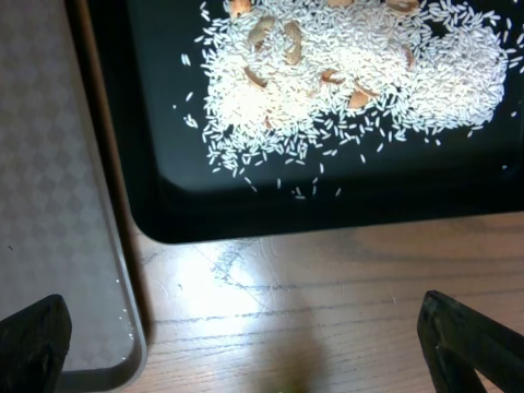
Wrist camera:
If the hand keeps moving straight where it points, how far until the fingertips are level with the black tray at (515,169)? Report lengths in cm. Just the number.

15.4

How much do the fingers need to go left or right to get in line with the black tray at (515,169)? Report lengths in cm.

18.9 right

